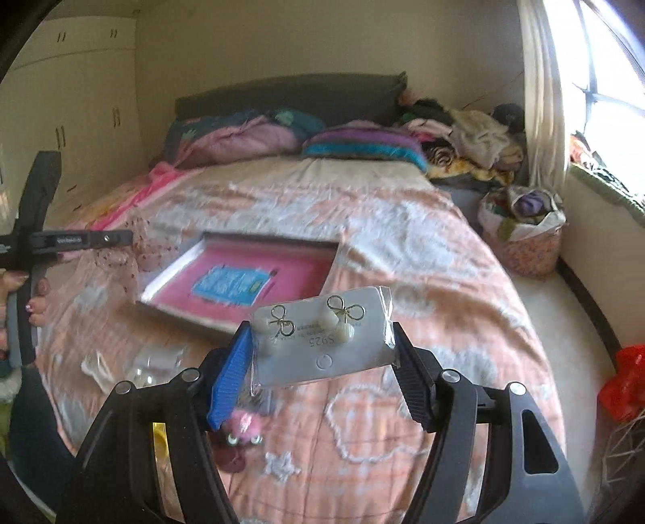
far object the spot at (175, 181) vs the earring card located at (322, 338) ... The spot at (175, 181).
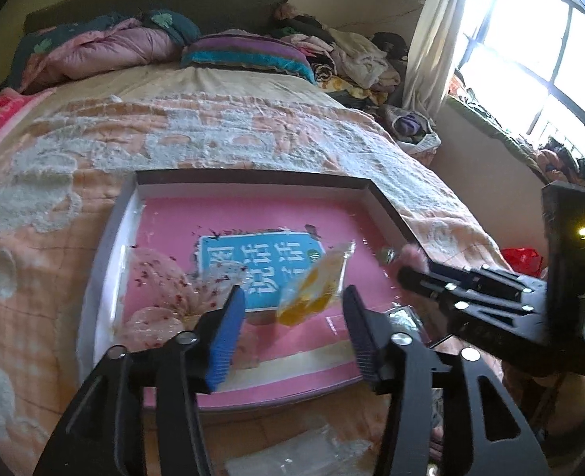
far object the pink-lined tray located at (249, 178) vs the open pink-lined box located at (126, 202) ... The pink-lined tray.
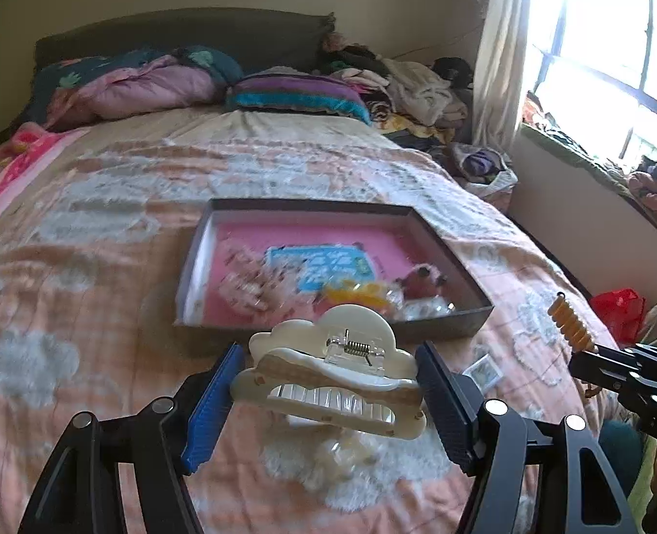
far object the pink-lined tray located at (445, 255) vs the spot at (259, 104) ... The spot at (259, 104).
